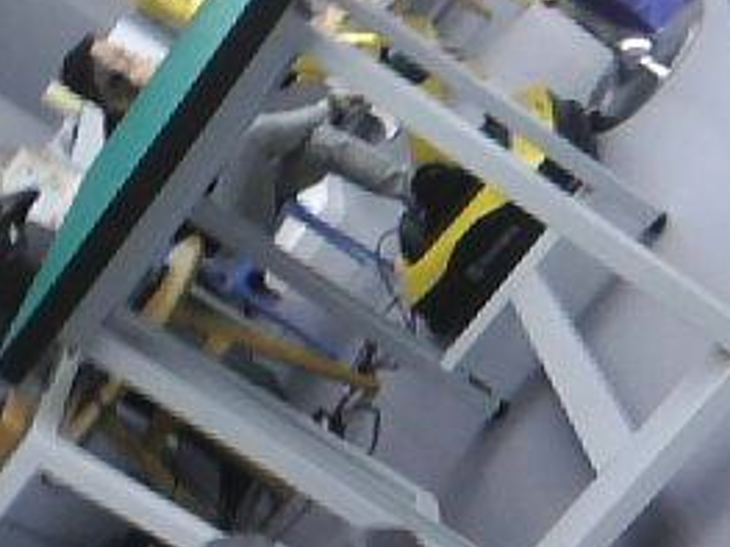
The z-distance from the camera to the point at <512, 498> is 2.736 metres.
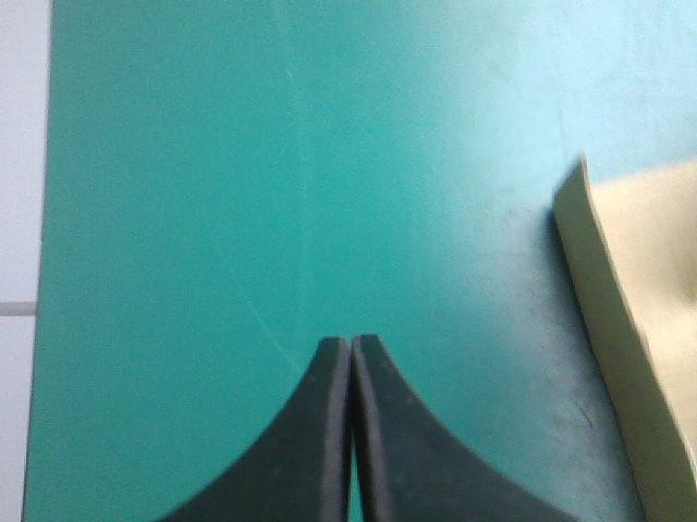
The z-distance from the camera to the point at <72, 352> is 0.370 metres.
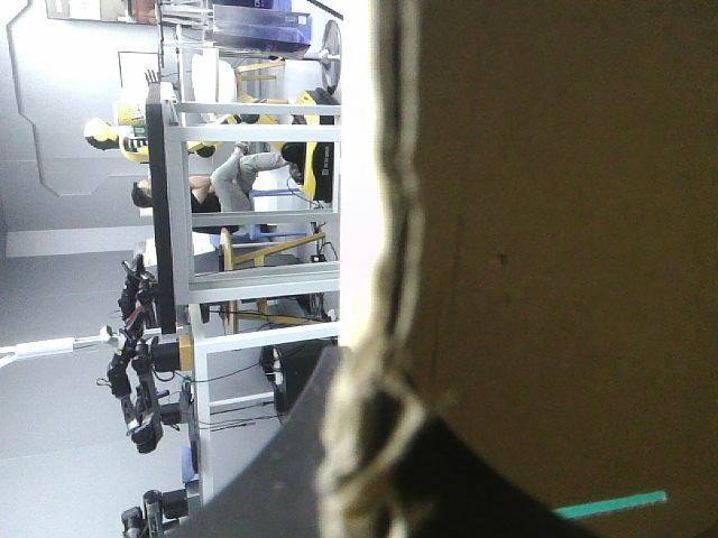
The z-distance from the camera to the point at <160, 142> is 1.630 metres.
